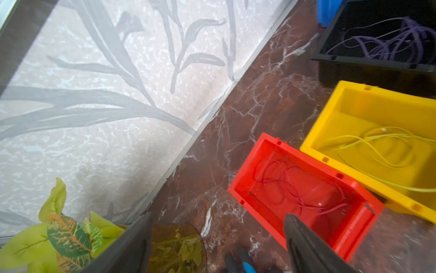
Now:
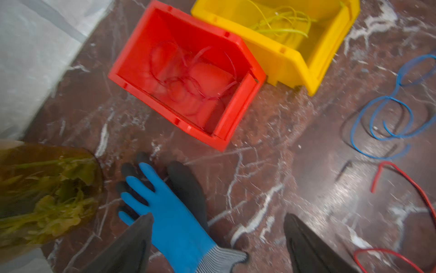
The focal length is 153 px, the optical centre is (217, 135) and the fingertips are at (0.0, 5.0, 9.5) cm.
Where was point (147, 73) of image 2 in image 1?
[252, 181]
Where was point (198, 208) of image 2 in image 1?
out of view
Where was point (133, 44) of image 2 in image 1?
[247, 166]
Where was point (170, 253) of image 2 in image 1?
out of view
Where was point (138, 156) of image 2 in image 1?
[240, 252]
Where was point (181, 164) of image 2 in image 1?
[281, 271]
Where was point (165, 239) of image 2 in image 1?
out of view
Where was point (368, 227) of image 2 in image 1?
out of view
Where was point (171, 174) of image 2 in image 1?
out of view
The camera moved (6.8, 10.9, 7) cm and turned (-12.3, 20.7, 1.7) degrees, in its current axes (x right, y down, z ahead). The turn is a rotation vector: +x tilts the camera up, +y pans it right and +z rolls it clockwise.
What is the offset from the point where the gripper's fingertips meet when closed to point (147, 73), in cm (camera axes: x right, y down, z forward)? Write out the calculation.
Match in image 1: (252, 181)
Lens distortion: small, but non-square pixels can throw off triangulation
Depth by eye: about 25.1 cm
Right of the camera: about -11.4 cm
Down from the camera: about -9.6 cm
From the fingertips = (right, down, depth) - fingertips = (-11.4, -9.6, 25.1) - (0.0, 5.0, 9.5) = (-11.4, -14.6, 15.6) cm
Between the fingers? no
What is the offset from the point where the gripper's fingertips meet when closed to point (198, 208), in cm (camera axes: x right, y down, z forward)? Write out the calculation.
Match in image 1: out of view, so can't triangulate
Depth by eye: about 22.6 cm
Right of the camera: about -2.8 cm
Down from the camera: about 10.1 cm
From the fingertips = (right, down, depth) - fingertips = (-2.8, 10.1, 22.6) - (0.0, 5.0, 9.5) = (-2.8, 5.1, 13.1) cm
Between the fingers? no
